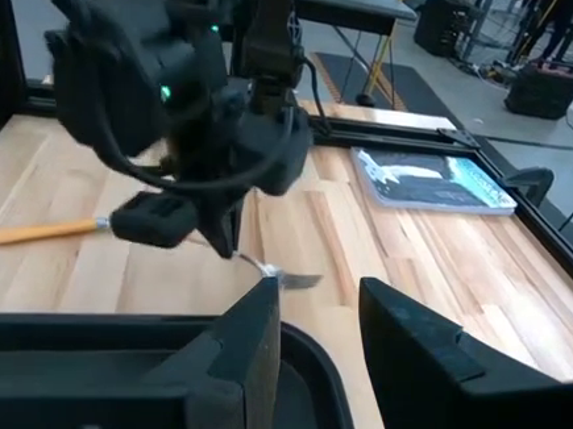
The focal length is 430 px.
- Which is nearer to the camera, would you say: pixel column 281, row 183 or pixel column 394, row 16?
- pixel column 281, row 183
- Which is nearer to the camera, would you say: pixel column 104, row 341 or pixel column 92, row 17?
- pixel column 92, row 17
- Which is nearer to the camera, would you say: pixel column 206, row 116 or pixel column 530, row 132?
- pixel column 206, row 116
